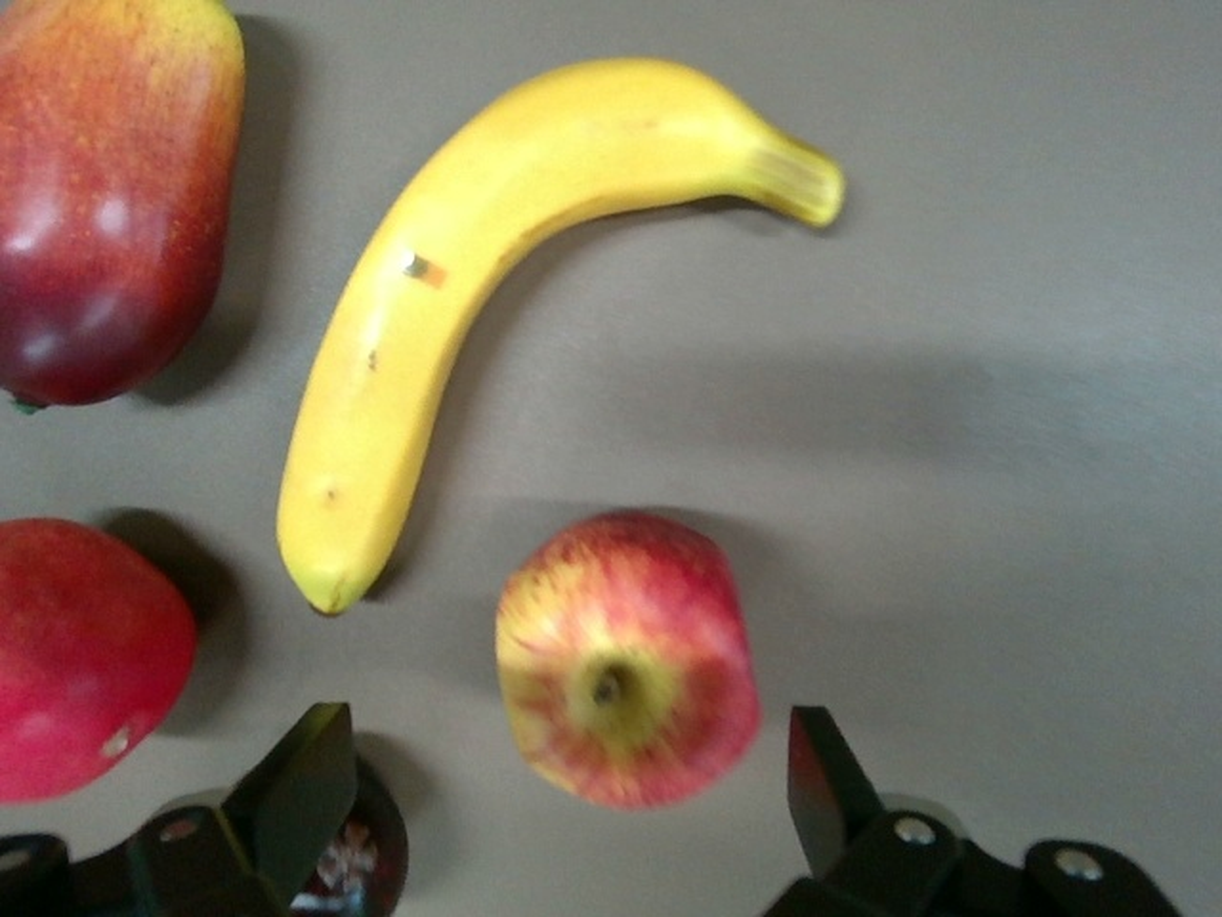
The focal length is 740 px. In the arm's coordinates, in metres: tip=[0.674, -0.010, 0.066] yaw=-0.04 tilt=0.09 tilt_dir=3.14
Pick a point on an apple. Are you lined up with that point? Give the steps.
Apple: at (629, 660)
Going straight down, the gripper lands at: (575, 732)
Gap right in the picture ≈ 0.013 m
Gap up in the picture ≈ 0.018 m
Picture right, in the arm's axes = (cos(yaw), sin(yaw)) = (cos(-0.04), sin(-0.04)) = (0.999, -0.040)
Picture up, in the arm's axes = (-sin(yaw), cos(yaw)) = (0.040, 0.999)
Move = gap right × picture right + gap up × picture up = 0.013 × (0.999, -0.040) + 0.018 × (0.040, 0.999) = (0.014, 0.017) m
Target = tip + move = (0.674, -0.010) + (0.014, 0.017) = (0.688, 0.007) m
Length of the move = √(0.014² + 0.017²) = 0.022 m
Lined up (within 0.02 m)? 0.022 ≥ 0.02, so no
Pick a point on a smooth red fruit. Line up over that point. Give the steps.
Smooth red fruit: at (77, 660)
Going straight down, the gripper lands at: (575, 732)
Gap right in the picture ≈ -0.132 m
Gap up in the picture ≈ 0.013 m
Picture right, in the arm's axes = (cos(yaw), sin(yaw)) = (cos(-0.04), sin(-0.04)) = (0.999, -0.040)
Picture up, in the arm's axes = (-sin(yaw), cos(yaw)) = (0.040, 0.999)
Move = gap right × picture right + gap up × picture up = -0.132 × (0.999, -0.040) + 0.013 × (0.040, 0.999) = (-0.131, 0.018) m
Target = tip + move = (0.674, -0.010) + (-0.131, 0.018) = (0.543, 0.008) m
Length of the move = √((-0.131)² + 0.018²) = 0.132 m
Lined up before moving (within 0.02 m)? 0.132 ≥ 0.02, so no
